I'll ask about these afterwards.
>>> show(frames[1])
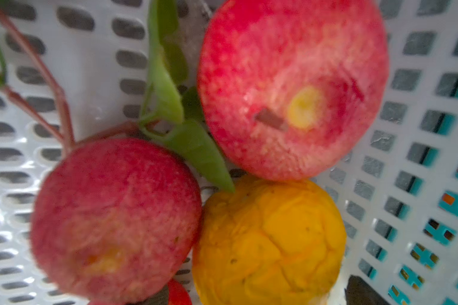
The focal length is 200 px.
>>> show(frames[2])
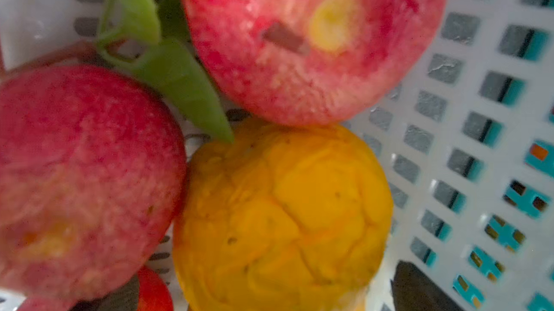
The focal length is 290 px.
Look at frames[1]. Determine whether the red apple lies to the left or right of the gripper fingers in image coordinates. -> left
